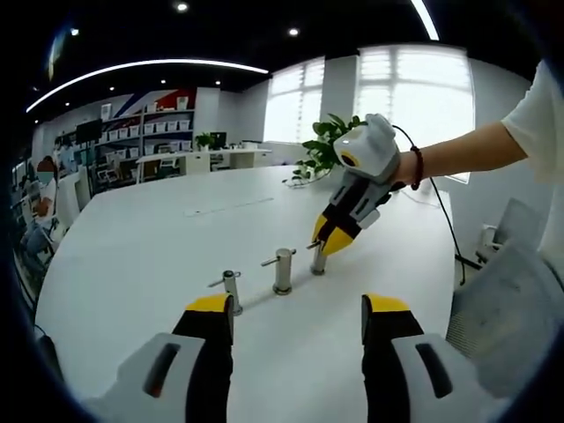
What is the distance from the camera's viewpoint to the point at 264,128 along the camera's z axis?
430.7 centimetres

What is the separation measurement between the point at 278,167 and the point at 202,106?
4939mm

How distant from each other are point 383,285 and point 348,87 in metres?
3.062

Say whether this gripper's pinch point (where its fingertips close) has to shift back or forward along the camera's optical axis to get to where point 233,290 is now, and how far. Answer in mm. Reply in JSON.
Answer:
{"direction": "forward", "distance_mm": 70}

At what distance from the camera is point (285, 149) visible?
3.757m

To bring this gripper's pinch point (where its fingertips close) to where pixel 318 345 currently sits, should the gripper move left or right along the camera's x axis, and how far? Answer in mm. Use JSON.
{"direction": "right", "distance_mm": 25}

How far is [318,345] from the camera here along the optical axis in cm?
16.9

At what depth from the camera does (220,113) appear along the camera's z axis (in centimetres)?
484.3

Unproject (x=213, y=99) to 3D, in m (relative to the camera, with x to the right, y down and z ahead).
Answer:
(-2.421, -3.520, 4.514)

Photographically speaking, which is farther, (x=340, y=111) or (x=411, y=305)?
(x=340, y=111)

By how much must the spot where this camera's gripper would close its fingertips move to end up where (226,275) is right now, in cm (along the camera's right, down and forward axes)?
(-7.4, 0.5, 6.4)

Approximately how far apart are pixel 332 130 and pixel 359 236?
1.990 feet

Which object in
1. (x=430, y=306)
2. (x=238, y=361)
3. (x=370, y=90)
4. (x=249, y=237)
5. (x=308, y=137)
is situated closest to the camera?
(x=238, y=361)

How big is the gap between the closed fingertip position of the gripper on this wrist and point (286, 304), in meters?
0.127

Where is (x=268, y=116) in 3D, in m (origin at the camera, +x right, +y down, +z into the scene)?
(-0.615, -2.422, 4.140)

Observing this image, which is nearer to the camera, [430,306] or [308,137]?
[430,306]

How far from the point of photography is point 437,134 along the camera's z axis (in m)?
1.620

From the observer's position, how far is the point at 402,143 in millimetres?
2030

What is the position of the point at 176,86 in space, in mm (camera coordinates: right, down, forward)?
(-3403, -3736, 3677)

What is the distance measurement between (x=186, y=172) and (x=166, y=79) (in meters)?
3.728

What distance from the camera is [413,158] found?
0.215m

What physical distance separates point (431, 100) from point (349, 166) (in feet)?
8.237

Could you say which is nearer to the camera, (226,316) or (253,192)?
(226,316)

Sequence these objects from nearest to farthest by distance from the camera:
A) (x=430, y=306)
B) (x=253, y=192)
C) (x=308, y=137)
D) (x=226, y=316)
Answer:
(x=226, y=316) → (x=430, y=306) → (x=253, y=192) → (x=308, y=137)

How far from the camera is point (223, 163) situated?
4.428 metres

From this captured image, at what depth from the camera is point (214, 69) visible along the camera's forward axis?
3686 millimetres

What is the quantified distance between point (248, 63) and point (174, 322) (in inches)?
205.07
